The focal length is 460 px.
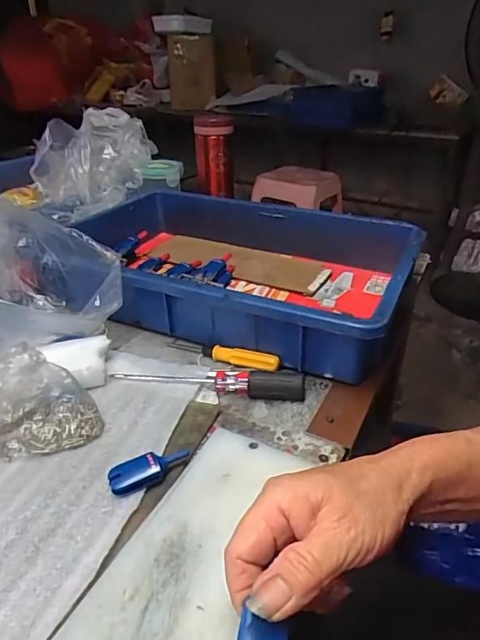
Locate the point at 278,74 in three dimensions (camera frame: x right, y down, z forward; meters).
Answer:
(0.204, -1.293, 2.381)

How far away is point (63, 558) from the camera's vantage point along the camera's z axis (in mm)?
285

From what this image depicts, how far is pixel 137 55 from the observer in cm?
245.8

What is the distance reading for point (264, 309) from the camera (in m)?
0.408

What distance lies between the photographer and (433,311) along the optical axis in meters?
1.956

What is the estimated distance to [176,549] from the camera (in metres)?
0.284

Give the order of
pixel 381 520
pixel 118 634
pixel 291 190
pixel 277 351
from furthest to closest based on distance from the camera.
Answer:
pixel 291 190, pixel 277 351, pixel 118 634, pixel 381 520

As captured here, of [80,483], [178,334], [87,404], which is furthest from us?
[178,334]

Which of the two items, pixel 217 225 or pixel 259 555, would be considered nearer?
pixel 259 555

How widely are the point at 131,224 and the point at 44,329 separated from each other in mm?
309

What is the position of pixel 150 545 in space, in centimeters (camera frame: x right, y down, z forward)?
(-5.4, 13.7, 28.6)

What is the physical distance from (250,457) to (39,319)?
0.773ft

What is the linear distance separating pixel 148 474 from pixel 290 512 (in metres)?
0.139

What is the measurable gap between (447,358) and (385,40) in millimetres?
1563

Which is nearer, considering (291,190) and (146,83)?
(291,190)

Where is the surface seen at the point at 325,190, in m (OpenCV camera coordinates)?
(0.370, -0.561, 1.972)

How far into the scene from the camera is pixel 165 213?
2.339 feet

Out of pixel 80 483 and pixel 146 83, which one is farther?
pixel 146 83

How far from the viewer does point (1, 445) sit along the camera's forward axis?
35.5cm

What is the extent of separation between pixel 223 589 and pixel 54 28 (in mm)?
2642

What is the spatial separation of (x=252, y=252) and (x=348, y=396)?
33.4 centimetres

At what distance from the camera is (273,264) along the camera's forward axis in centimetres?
64.7

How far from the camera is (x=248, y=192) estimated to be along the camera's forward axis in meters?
2.768
